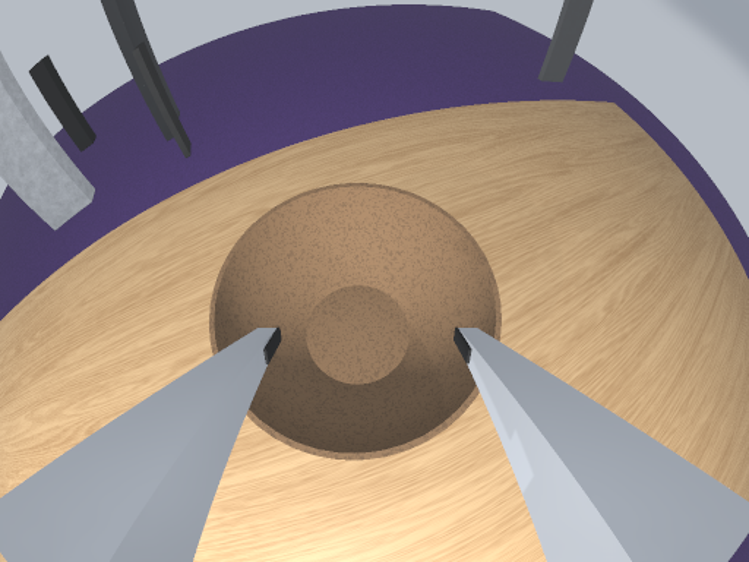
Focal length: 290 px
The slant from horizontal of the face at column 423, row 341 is 44 deg.
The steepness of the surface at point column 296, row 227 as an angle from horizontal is 71 deg.
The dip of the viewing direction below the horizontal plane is 64 deg.
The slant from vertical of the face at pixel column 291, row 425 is 17 deg.
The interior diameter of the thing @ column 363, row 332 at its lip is 160 millimeters.
